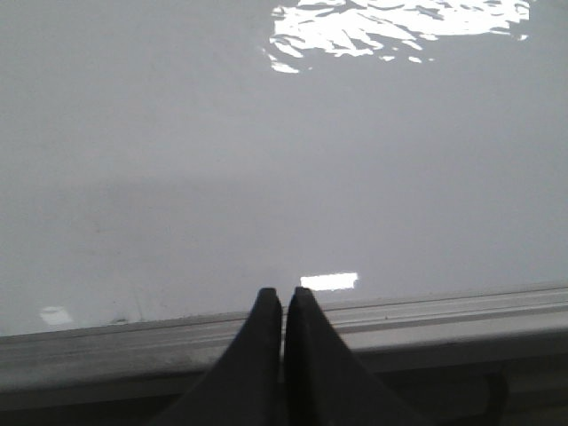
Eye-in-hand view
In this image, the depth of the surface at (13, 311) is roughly 6.9 inches.
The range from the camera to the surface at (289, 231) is 7.1 inches.
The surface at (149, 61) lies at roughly 7.2 inches from the camera.
